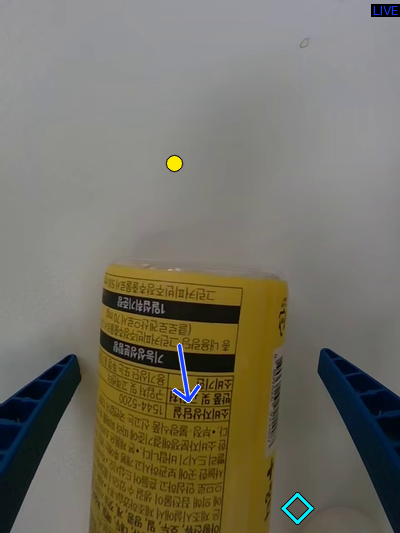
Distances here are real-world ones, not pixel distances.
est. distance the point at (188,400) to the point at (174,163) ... 10.4cm
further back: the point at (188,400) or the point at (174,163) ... the point at (174,163)
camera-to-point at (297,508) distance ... 16.4cm
